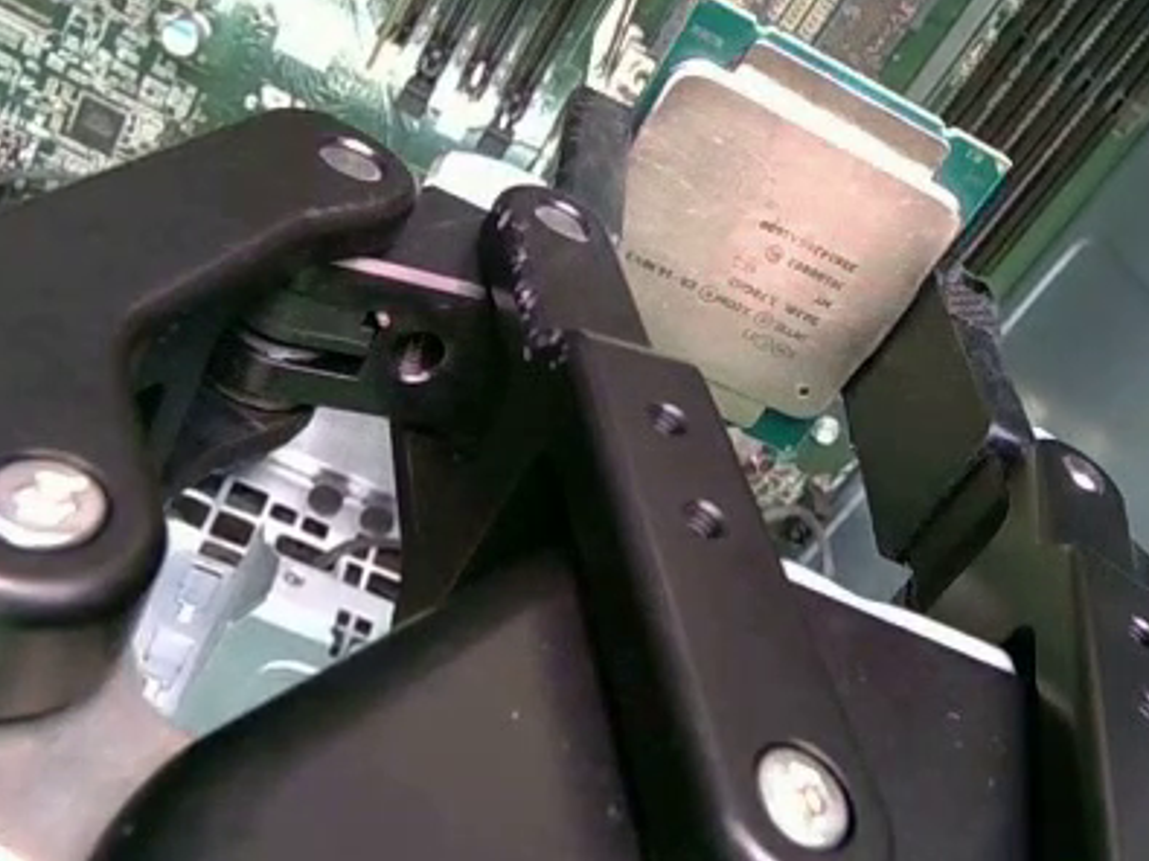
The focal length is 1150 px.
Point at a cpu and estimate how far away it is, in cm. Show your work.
Position in the image: (789, 225)
Edge pixels: (630, 152), (904, 309)
Size in pixels = sqrt((904 - 630)**2 + (309 - 152)**2) = 316 px
Real size ~ 4.2 cm
Distance from the camera = focal length * real size / size in pixels = 1150 * 4.2 / 316 = 15.3 cm
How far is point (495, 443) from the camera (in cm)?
9.8
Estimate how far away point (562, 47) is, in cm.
26.9
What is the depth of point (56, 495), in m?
0.061
